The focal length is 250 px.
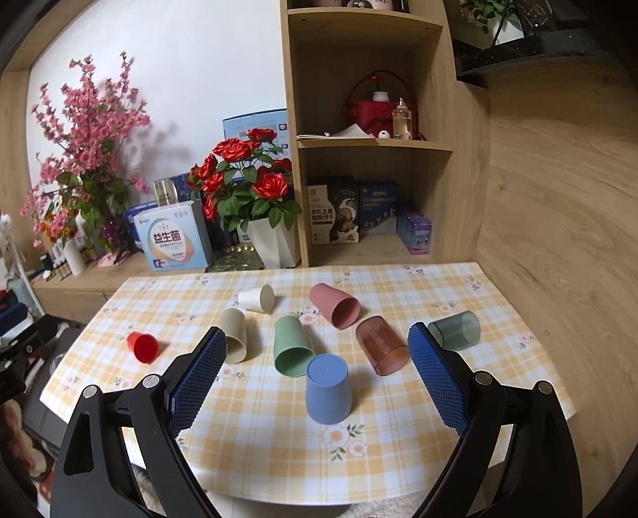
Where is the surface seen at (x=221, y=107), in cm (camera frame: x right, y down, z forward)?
(-36.8, -62.0, 77.8)

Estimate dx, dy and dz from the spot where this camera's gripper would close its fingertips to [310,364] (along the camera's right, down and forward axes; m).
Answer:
(-0.006, 0.090, 0.167)

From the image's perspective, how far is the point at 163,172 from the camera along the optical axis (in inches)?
35.81

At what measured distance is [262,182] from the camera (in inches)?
21.29

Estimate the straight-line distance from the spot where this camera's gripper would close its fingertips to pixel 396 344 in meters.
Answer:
0.271

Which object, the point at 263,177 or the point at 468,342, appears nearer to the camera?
the point at 468,342

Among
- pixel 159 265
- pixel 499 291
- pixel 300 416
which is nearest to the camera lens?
pixel 300 416

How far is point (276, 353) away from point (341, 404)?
5.22 inches

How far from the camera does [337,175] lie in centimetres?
90.1

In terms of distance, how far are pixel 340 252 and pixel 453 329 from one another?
1.688 ft

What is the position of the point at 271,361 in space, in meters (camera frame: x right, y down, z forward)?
(-0.080, 0.177, 0.424)

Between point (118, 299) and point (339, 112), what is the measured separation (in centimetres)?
100.1

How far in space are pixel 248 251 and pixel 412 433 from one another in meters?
0.792

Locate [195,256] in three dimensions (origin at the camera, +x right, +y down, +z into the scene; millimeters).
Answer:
(-418, -30, 790)

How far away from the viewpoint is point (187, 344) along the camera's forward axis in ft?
1.511

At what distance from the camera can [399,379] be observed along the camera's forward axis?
36.5cm

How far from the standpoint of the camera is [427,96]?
0.572m

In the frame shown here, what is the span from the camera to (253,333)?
0.491 m

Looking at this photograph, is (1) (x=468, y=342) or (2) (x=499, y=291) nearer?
(1) (x=468, y=342)

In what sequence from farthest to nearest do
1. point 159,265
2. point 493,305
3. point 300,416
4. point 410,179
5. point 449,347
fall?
point 410,179, point 159,265, point 493,305, point 449,347, point 300,416

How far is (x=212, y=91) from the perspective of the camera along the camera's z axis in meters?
0.740

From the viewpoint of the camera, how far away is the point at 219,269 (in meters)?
0.794

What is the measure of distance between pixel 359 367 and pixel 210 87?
1068 mm

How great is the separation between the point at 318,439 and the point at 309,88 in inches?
38.85

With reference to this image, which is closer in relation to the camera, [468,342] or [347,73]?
[468,342]

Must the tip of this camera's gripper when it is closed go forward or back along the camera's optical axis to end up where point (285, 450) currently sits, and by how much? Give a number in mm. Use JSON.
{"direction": "forward", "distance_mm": 143}

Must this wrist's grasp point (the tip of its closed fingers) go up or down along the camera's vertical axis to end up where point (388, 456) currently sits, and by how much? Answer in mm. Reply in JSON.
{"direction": "down", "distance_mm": 226}
